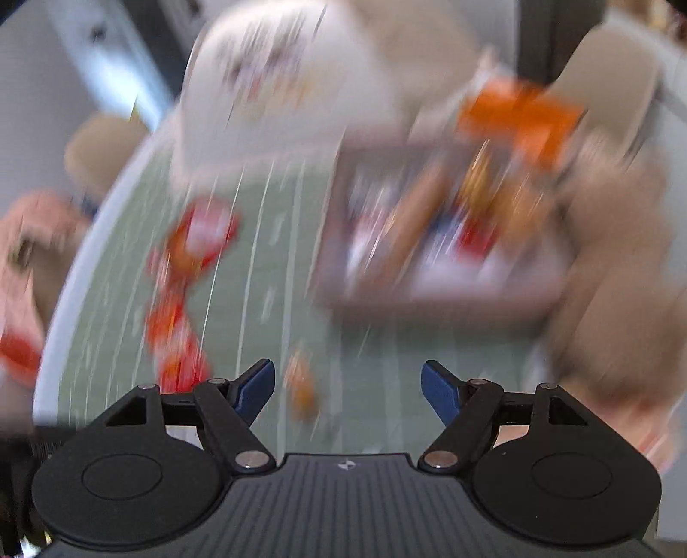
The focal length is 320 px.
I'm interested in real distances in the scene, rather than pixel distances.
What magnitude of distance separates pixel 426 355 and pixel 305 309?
11.9 cm

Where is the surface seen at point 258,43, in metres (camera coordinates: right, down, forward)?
(-0.130, -0.363, 0.357)

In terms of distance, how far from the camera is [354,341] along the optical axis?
275 millimetres

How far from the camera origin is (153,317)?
1.107ft

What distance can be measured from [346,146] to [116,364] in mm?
380

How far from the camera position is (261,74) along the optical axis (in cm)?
37.7

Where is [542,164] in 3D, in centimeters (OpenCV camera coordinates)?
(22.8, -14.5, 30.3)

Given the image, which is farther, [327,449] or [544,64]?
[544,64]

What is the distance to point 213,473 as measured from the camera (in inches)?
1.85

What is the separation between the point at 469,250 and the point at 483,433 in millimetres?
254

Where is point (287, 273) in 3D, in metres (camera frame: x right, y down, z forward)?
(-0.061, -0.016, 0.327)

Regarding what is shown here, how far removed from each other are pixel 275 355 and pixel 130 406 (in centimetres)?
21.7

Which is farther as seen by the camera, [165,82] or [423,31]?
[165,82]

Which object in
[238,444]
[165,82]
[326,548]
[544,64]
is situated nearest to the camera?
[326,548]

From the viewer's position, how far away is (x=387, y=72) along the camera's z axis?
13.95 inches

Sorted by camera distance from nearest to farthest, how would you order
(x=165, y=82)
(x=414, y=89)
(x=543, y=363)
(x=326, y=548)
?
(x=326, y=548) → (x=543, y=363) → (x=414, y=89) → (x=165, y=82)

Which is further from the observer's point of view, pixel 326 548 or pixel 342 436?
pixel 342 436

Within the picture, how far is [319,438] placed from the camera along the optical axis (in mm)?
238

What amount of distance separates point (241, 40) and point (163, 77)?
10.667ft

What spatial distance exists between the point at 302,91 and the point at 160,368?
0.398m

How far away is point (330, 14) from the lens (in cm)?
32.9

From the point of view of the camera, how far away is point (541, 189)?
0.762 feet

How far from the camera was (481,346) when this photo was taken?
0.813 ft
